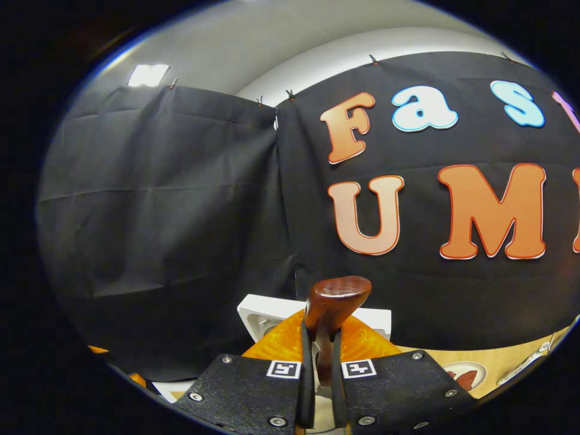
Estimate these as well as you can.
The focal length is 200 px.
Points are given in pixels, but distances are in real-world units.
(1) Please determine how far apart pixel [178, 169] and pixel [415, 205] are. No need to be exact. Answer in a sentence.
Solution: The distance is about 96 cm.
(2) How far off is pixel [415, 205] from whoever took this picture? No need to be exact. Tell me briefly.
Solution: Close to 50 cm.
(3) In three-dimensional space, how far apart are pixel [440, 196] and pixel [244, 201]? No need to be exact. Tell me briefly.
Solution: Straight line: 81 cm.
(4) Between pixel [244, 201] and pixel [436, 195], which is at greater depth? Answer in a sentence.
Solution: Pixel [244, 201] is deeper.
